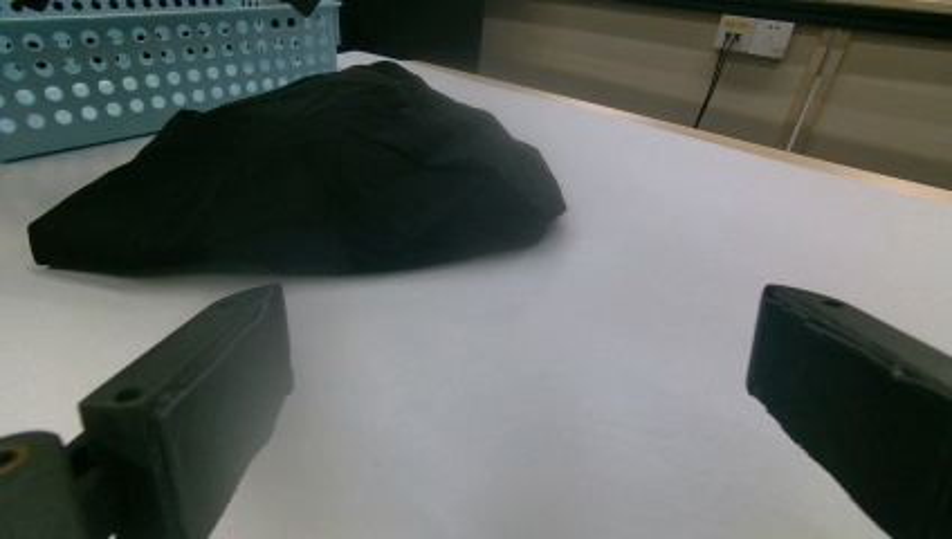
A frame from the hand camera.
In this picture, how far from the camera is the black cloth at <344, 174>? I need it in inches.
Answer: Roughly 9.2 inches from the viewpoint.
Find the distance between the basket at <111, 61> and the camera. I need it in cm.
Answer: The depth is 33.1 centimetres.
